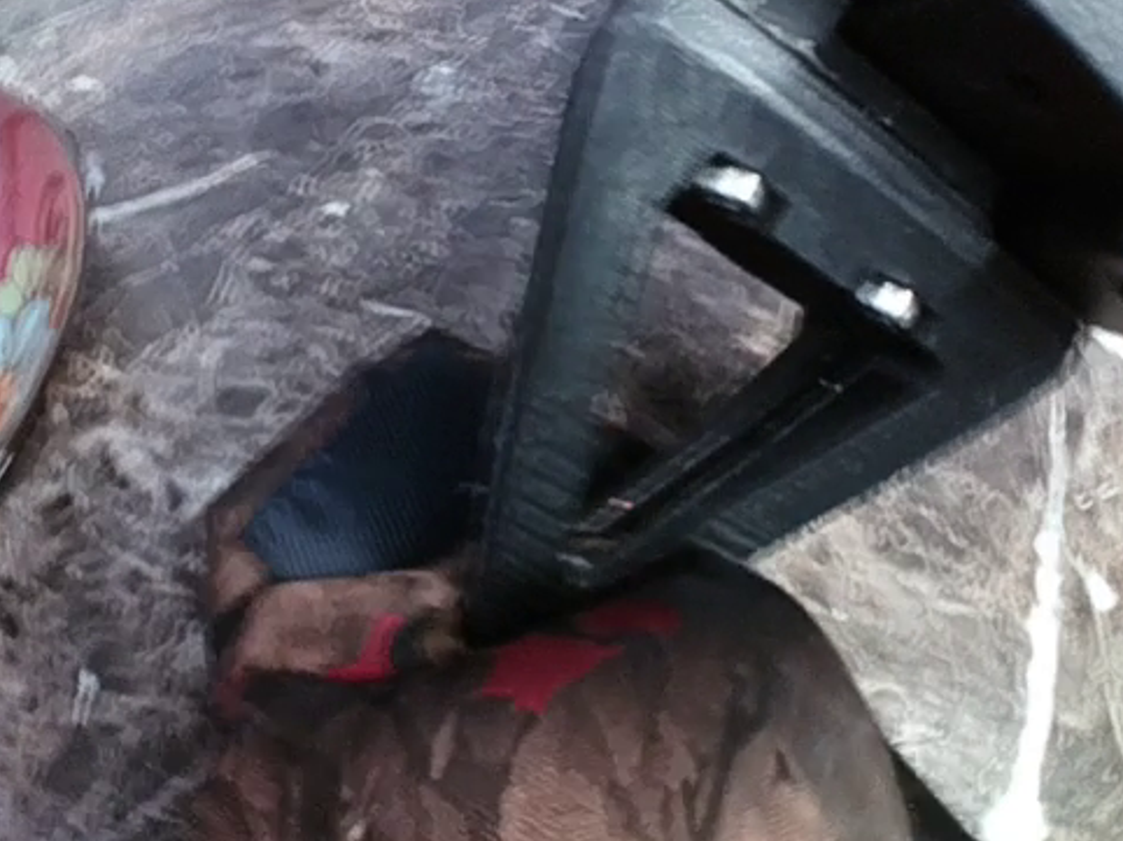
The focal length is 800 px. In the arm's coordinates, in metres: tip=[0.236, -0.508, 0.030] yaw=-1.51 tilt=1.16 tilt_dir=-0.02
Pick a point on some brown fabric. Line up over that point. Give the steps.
Brown fabric: at (753, 753)
Where the gripper would land: (603, 759)
Gap right in the image ≈ 0.007 m
Gap up in the image ≈ -0.008 m
Image right, in the arm's axes = (cos(yaw), sin(yaw)) = (cos(-1.51), sin(-1.51)) = (0.061, -0.998)
Image up, in the arm's axes = (-sin(yaw), cos(yaw)) = (0.998, 0.061)
Move = gap right × image right + gap up × image up = 0.007 × (0.061, -0.998) + (-0.008) × (0.998, 0.061) = (-0.008, -0.007) m
Goal = tip + move = (0.236, -0.508) + (-0.008, -0.007) = (0.228, -0.515) m
Length of the move = √((-0.008)² + (-0.007)²) = 0.011 m
Lined up before moving (within 0.02 m)? 0.011 < 0.02, so yes
